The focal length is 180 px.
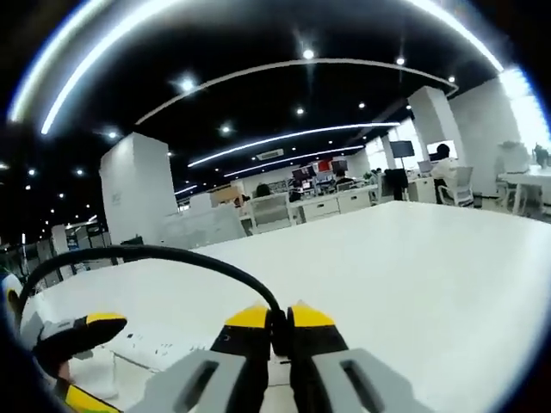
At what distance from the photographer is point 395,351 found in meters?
0.081

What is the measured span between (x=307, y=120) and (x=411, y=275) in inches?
188.29

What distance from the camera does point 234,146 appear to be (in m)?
4.530

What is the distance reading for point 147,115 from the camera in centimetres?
185.2

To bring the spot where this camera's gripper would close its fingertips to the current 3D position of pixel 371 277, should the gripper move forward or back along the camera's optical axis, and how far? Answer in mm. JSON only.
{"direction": "forward", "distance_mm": 67}

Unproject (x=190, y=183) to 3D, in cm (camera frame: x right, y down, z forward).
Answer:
(-250.5, -98.4, 472.4)

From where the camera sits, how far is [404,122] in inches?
160.28

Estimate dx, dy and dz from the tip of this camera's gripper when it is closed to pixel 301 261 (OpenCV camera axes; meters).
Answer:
(0.030, 0.021, 0.186)

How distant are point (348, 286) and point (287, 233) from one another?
0.385 metres

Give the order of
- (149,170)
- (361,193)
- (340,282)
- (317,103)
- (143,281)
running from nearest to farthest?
(340,282), (143,281), (361,193), (149,170), (317,103)

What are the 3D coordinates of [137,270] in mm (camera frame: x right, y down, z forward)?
(-501, 187, 484)

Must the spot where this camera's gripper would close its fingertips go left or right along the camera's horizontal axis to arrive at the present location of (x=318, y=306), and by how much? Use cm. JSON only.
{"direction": "right", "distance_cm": 3.2}

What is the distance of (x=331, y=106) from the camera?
3.564 metres

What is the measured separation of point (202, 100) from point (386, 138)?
5.351m

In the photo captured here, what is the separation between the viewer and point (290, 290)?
22.1 centimetres

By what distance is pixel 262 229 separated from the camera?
1.870 meters

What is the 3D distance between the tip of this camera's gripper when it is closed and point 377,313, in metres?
0.085

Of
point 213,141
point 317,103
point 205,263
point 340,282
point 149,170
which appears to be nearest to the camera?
point 205,263

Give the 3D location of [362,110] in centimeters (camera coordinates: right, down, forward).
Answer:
(220.7, -283.2, 380.4)

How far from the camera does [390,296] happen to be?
14.7 cm

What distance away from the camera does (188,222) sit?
33.20 inches

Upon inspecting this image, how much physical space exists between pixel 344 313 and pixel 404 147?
12.350 feet

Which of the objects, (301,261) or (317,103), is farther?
(317,103)

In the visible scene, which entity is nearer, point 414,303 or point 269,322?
point 269,322

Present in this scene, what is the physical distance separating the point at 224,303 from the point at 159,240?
8.576ft

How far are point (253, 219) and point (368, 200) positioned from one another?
51.04 inches

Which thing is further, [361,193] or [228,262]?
[361,193]
